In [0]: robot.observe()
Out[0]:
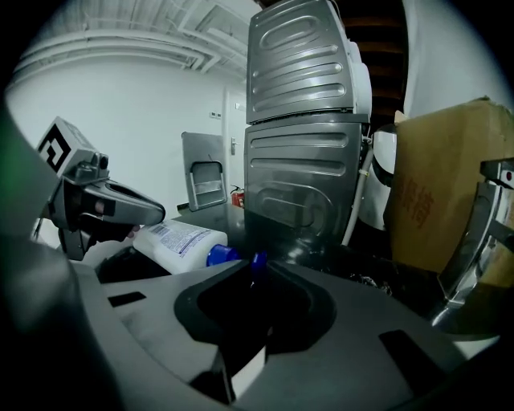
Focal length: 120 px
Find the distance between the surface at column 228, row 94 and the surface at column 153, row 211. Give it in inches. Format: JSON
{"estimate_in": 99.7}
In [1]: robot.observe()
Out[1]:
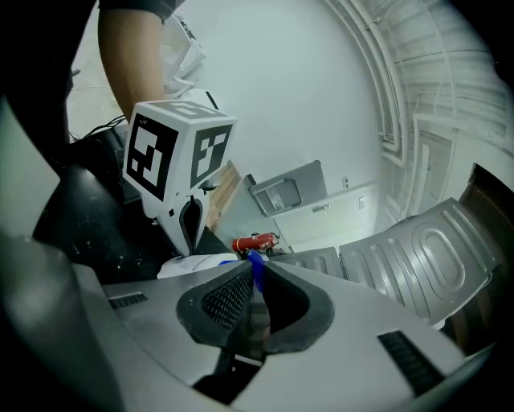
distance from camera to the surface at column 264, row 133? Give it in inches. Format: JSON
{"estimate_in": 59.3}
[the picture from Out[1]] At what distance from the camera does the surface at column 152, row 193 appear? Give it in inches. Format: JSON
{"estimate_in": 2.9}
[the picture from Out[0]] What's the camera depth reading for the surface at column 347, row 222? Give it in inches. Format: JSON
{"estimate_in": 14.7}
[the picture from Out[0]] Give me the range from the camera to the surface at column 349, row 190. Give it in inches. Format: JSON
{"estimate_in": 13.5}
